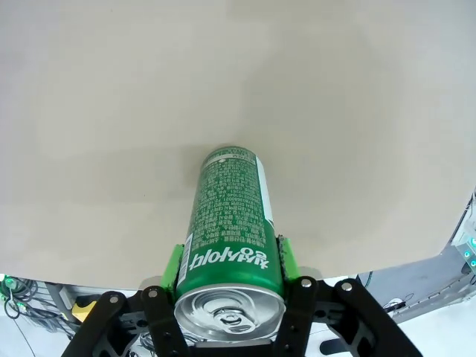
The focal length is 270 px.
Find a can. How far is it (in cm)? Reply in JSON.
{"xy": [228, 290], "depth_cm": 9.8}
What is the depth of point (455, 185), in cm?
25.2
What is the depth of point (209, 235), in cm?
11.9
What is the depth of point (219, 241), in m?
0.114
